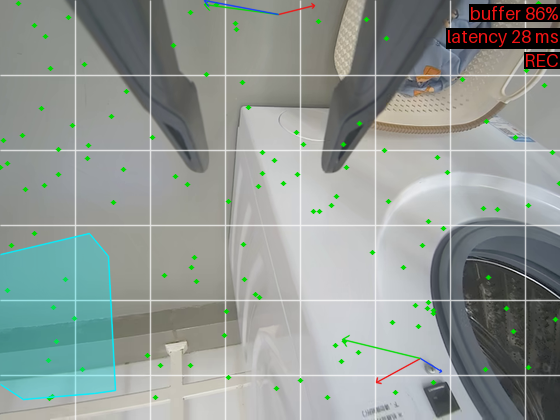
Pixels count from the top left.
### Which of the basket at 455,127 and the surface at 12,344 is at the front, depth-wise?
the basket at 455,127

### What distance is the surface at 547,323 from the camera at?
roughly 0.479 m

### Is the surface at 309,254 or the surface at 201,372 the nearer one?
the surface at 309,254

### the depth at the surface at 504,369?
roughly 0.558 m

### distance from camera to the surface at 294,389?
roughly 0.259 m

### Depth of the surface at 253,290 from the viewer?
roughly 0.422 m

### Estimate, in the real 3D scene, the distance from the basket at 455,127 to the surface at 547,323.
roughly 0.370 m

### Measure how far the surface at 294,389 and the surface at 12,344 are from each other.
roughly 1.043 m

